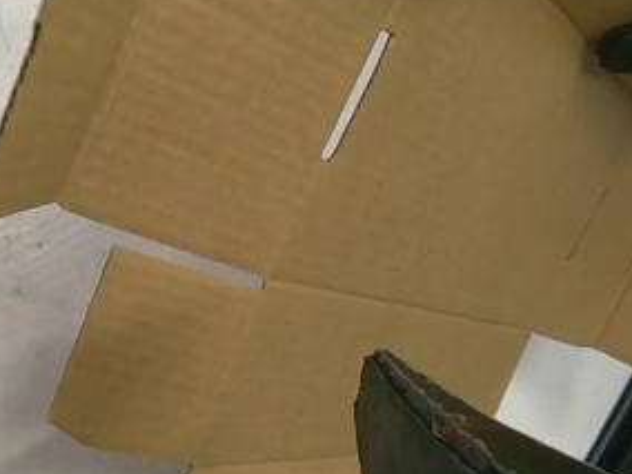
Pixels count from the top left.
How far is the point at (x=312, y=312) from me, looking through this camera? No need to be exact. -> Maybe 21 cm.
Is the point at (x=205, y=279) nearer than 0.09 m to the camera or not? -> no
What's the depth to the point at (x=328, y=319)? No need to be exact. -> The camera is 22 cm from the point at (x=328, y=319).
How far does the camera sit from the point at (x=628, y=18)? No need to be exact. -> 26 cm or so.
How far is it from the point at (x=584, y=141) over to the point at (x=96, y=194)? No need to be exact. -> 18 cm
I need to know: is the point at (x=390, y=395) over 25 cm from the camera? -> no
